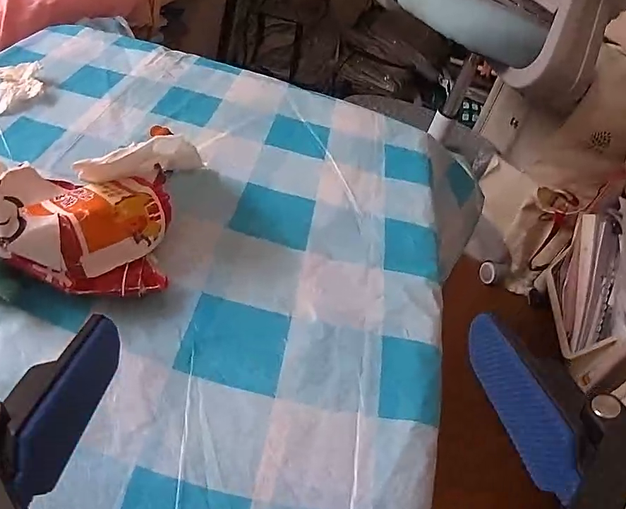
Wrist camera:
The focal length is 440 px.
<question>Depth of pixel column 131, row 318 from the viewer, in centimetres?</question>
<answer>about 22.6 centimetres</answer>
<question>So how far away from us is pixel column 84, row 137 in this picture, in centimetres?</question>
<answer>about 31.5 centimetres</answer>
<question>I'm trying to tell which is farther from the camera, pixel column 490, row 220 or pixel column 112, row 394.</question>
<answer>pixel column 490, row 220</answer>
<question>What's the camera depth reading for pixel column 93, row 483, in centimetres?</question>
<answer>about 15.9 centimetres</answer>
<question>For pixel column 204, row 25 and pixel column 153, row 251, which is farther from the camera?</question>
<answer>pixel column 204, row 25</answer>
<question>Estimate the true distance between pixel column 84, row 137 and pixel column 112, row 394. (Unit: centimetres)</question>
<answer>about 22.6 centimetres</answer>
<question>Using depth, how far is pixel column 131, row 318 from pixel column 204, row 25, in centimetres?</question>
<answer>about 114.0 centimetres</answer>
